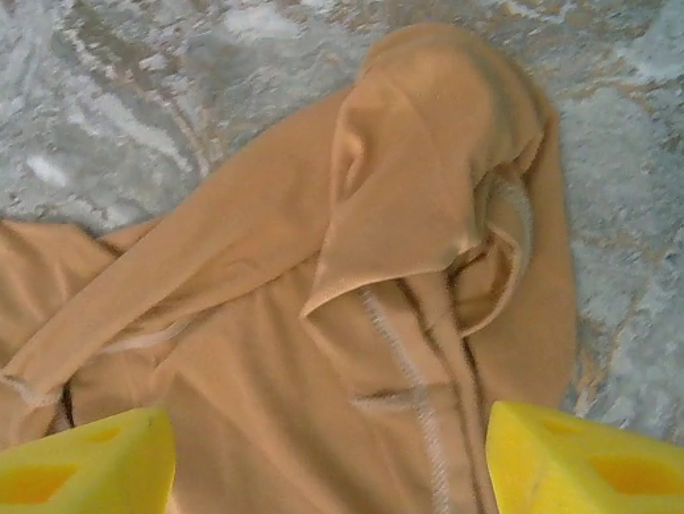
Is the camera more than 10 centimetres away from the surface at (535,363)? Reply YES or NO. YES
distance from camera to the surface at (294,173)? around 22.0 centimetres
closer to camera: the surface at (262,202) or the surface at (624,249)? the surface at (624,249)
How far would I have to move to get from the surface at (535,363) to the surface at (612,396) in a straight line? around 3.1 centimetres
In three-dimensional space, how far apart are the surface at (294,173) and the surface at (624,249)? around 13.2 centimetres
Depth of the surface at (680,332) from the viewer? around 19.0 centimetres
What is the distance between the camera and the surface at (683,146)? around 18.0 centimetres
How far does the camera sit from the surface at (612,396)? around 20.2 centimetres
